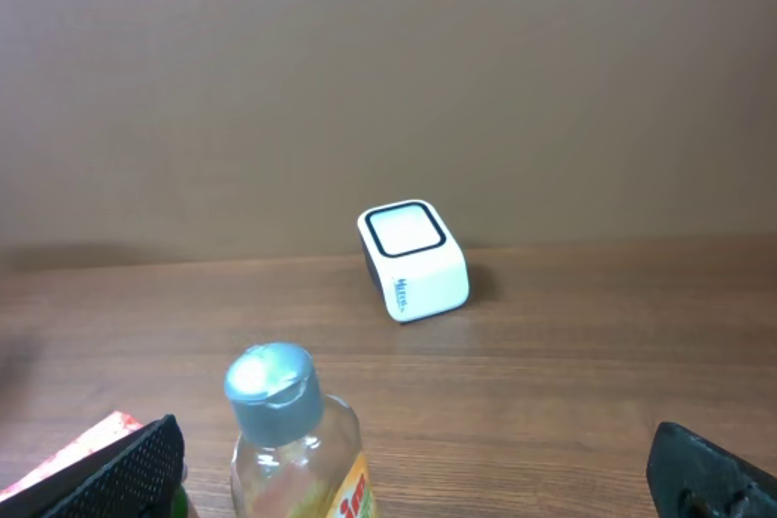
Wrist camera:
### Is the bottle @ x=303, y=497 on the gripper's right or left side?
left

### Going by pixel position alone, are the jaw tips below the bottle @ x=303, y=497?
no

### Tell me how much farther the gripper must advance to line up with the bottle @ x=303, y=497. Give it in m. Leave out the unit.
0.053

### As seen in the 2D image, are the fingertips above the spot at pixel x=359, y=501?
yes

